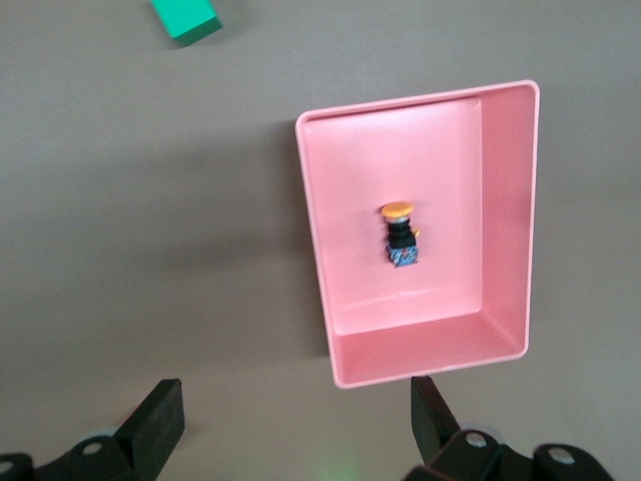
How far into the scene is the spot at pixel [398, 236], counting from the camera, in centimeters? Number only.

48.5

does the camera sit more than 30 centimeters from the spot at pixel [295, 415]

Yes

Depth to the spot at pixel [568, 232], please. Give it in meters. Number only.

0.531

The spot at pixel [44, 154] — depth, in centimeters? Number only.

44.7

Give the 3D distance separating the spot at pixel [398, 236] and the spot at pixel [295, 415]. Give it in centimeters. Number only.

32.7

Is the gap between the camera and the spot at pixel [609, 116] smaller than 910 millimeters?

Yes

